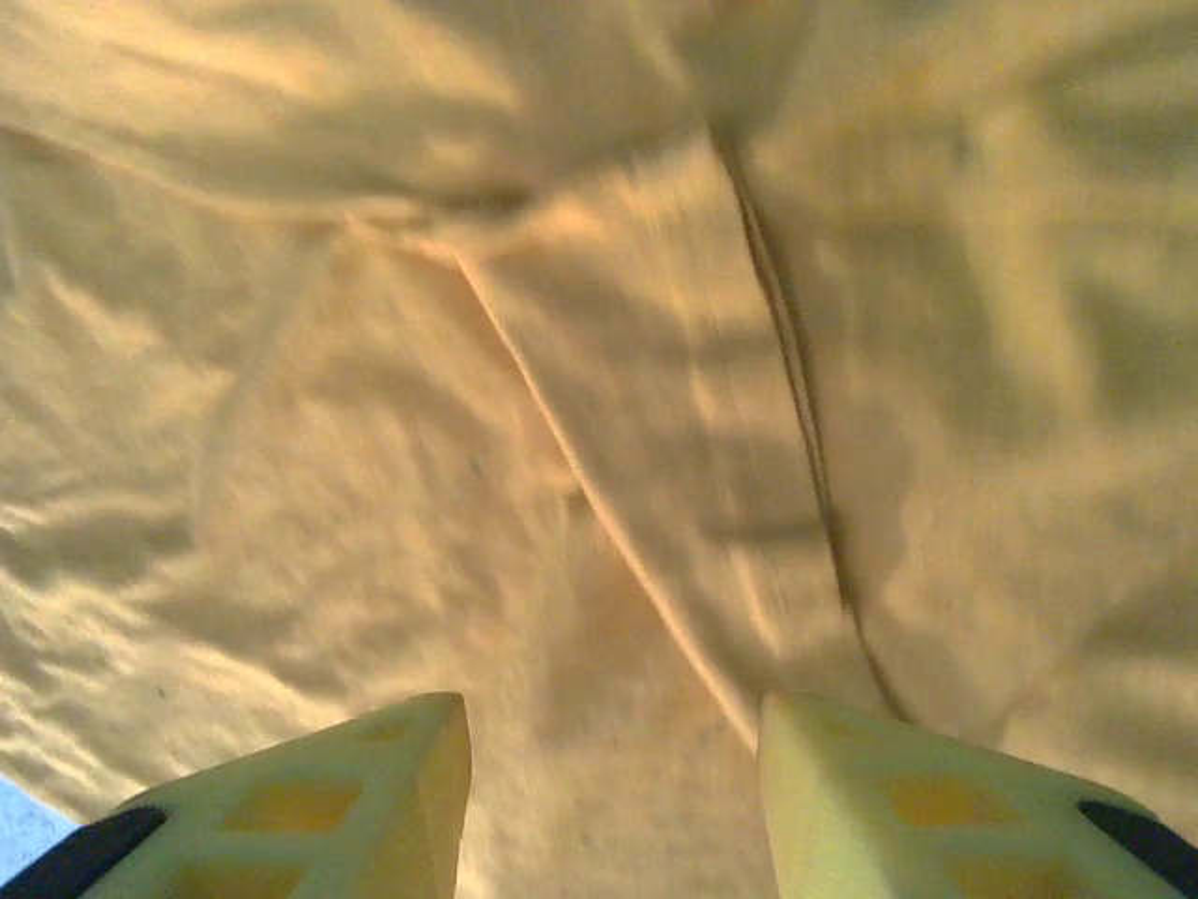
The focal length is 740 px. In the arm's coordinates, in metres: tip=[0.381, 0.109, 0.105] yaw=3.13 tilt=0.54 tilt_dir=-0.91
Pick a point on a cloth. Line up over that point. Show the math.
Cloth: at (613, 369)
Going straight down, the gripper lands at: (743, 583)
Gap right in the picture ≈ -0.033 m
Gap up in the picture ≈ 0.053 m
Picture right, in the arm's axes = (cos(yaw), sin(yaw)) = (cos(3.13), sin(3.13)) = (-1.000, 0.012)
Picture up, in the arm's axes = (-sin(yaw), cos(yaw)) = (-0.012, -1.000)
Move = gap right × picture right + gap up × picture up = -0.033 × (-1.000, 0.012) + 0.053 × (-0.012, -1.000) = (0.032, -0.053) m
Target = tip + move = (0.381, 0.109) + (0.032, -0.053) = (0.413, 0.056) m
Distance to move = √(0.032² + (-0.053)²) = 0.062 m
Lined up before the move (within 0.02 m)? 0.062 ≥ 0.02, so no
